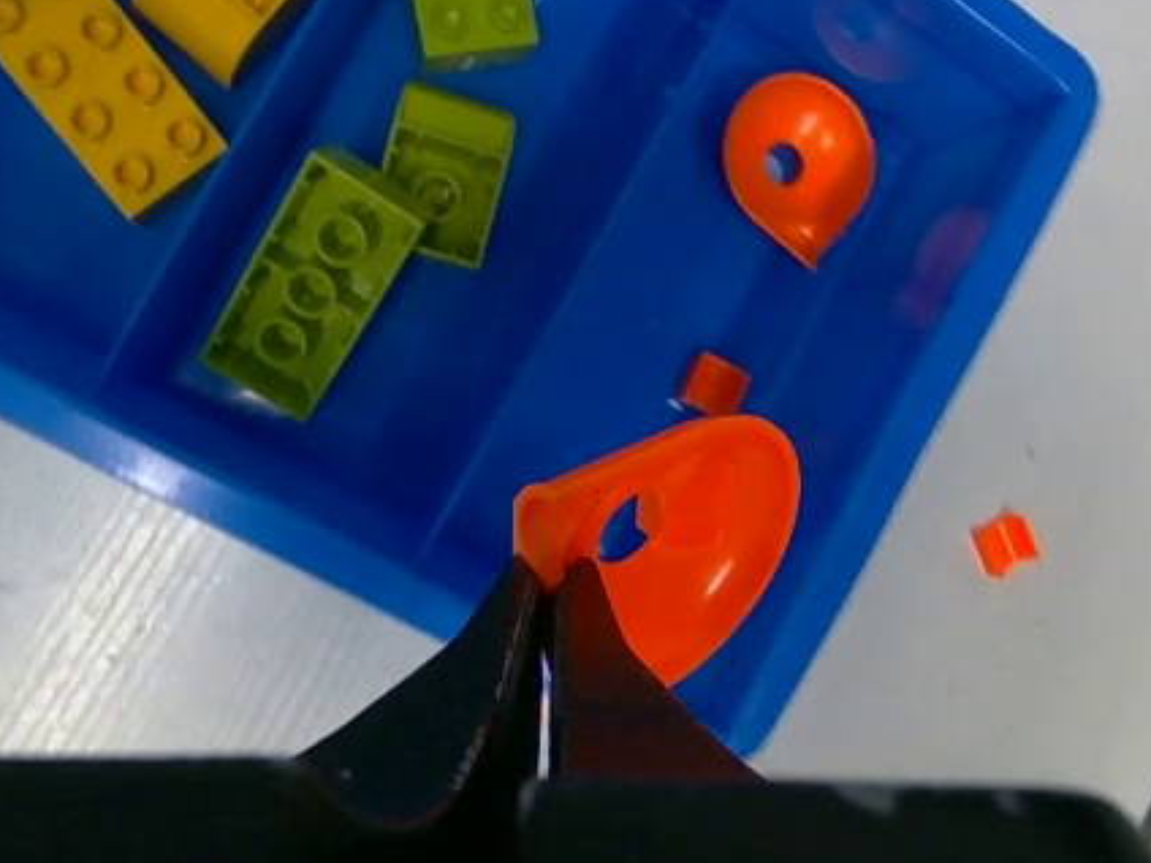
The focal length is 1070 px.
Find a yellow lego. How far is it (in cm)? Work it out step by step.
Location: (93, 77)
Edges: (44, 117), (142, 39)
Size in pixels = sqrt((142 - 44)**2 + (117 - 39)**2) = 125 px
True size ~ 3.1 cm
Distance from the camera = focal length * true size / size in pixels = 1070 * 3.1 / 125 = 26.5 cm
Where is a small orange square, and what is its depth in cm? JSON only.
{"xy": [712, 378], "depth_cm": 32.2}
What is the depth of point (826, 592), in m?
0.257
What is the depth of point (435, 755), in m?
0.080
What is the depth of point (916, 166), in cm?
32.7
